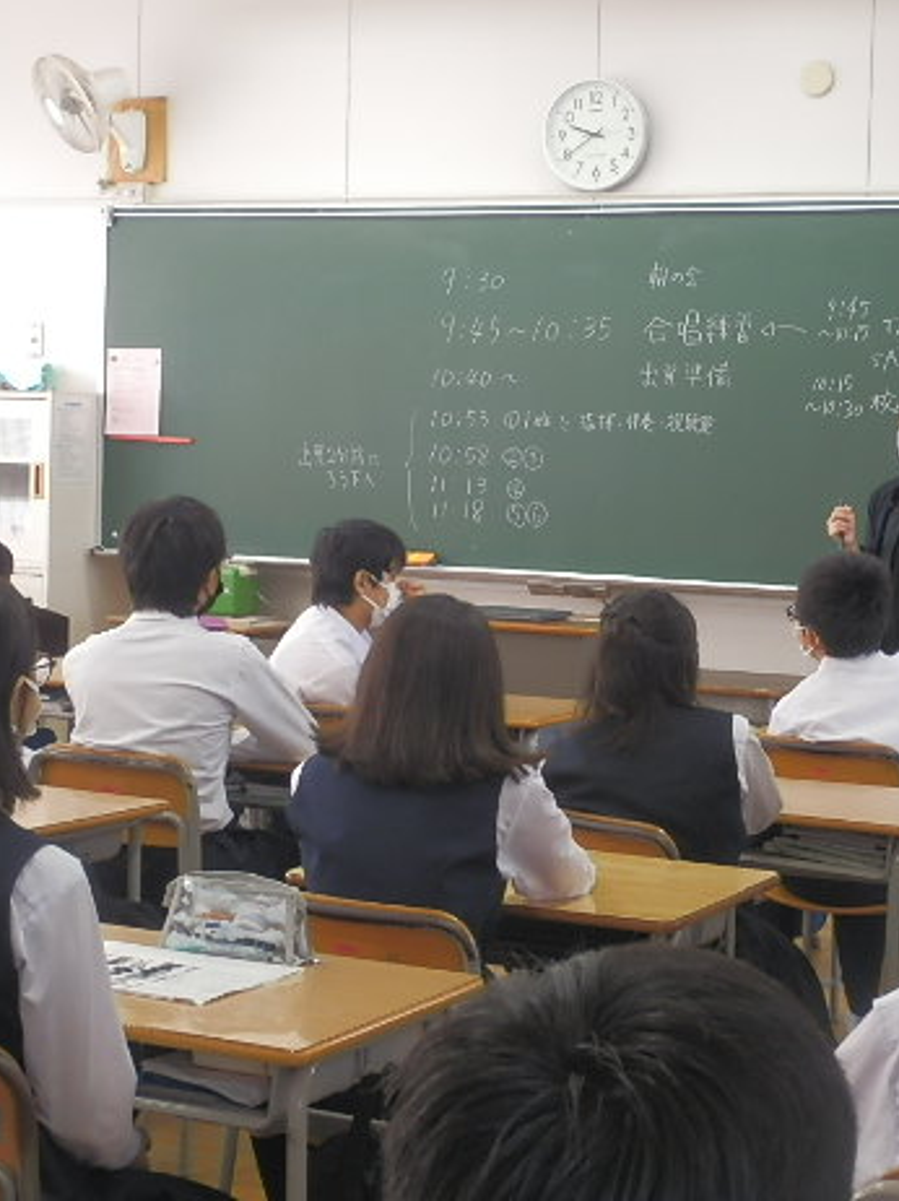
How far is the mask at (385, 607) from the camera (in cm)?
555.0
